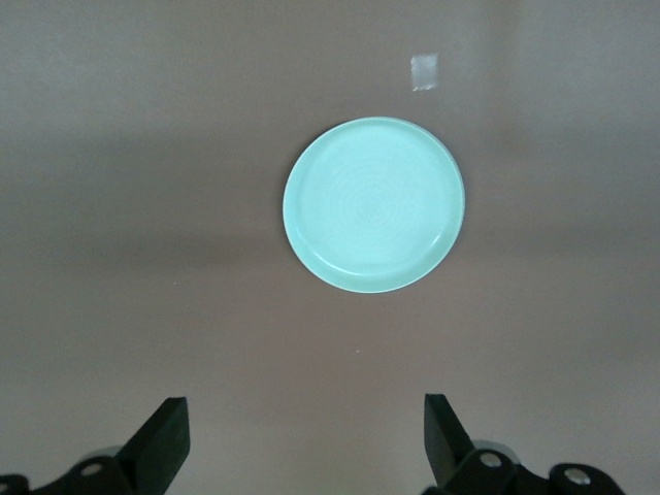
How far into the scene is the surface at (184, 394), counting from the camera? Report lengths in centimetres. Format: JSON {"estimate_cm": 50.3}
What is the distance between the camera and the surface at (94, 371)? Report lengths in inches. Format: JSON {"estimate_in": 19.2}
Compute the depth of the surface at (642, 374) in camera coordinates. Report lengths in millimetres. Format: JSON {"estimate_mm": 516}
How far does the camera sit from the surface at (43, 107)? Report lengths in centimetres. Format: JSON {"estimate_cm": 37.8}
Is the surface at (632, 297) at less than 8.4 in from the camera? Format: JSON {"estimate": false}
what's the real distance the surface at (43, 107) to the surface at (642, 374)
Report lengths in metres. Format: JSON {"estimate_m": 0.754}
